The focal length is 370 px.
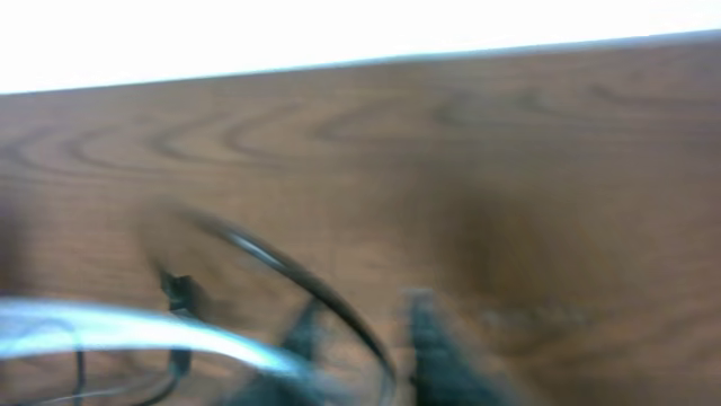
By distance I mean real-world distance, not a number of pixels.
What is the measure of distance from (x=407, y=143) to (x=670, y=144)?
25.9 centimetres

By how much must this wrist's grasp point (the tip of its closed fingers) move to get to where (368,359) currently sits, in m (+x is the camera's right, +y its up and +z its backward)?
(0.010, -0.095, -0.205)

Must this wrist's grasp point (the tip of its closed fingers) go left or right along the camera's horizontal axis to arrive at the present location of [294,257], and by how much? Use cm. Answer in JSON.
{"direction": "left", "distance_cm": 5.9}

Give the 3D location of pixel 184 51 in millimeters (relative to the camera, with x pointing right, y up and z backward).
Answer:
(-206, 179, -433)

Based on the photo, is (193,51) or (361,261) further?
(193,51)

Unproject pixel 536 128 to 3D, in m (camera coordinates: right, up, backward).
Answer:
(0.190, 0.078, -0.385)

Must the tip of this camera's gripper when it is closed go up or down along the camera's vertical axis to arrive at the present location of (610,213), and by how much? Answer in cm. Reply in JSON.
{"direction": "up", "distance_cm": 2.4}

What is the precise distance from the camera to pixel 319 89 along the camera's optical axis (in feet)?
1.453

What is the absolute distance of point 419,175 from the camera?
374mm

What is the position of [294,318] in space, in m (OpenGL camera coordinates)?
(-0.055, -0.103, -0.321)

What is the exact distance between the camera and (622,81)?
0.400 m

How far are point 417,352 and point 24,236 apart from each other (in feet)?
1.628

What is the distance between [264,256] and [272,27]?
25.2cm

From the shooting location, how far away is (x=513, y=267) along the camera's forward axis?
32.1 cm

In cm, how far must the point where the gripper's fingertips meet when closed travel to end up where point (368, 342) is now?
22.7

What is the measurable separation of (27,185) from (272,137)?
297mm

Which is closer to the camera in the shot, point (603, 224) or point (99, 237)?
point (603, 224)

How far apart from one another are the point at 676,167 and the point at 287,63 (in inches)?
16.83

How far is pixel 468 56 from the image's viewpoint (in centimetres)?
44.1

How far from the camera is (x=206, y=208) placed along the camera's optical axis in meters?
0.384

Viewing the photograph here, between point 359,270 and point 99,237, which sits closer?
point 359,270

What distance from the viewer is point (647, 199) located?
0.335 metres

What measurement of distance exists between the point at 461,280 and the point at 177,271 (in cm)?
26.9

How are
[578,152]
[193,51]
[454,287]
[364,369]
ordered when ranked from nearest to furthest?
[364,369] < [454,287] < [578,152] < [193,51]

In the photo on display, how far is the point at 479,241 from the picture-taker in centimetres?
33.5

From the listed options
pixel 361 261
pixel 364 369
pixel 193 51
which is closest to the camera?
pixel 364 369

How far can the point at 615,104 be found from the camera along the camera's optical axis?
1.270 ft
